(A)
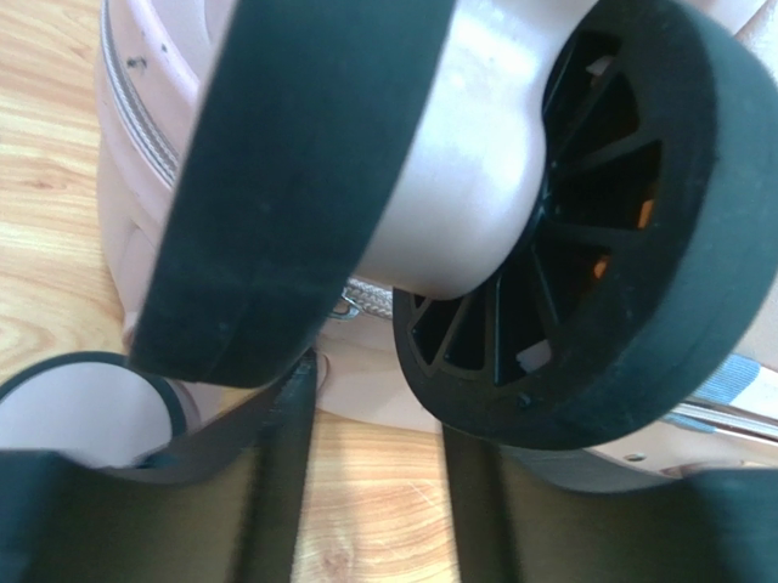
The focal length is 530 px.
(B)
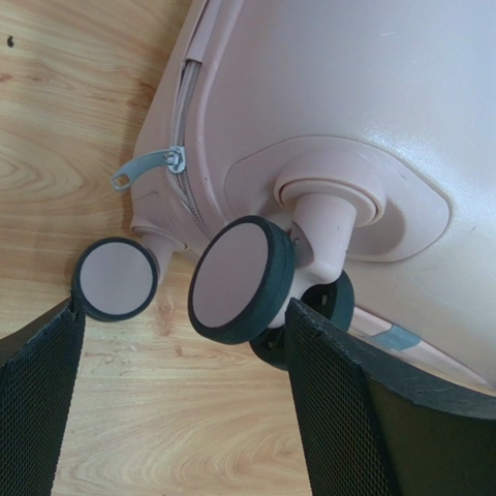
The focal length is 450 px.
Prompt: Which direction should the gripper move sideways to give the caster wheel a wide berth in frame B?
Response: Right.

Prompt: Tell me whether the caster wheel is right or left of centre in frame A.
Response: Right.

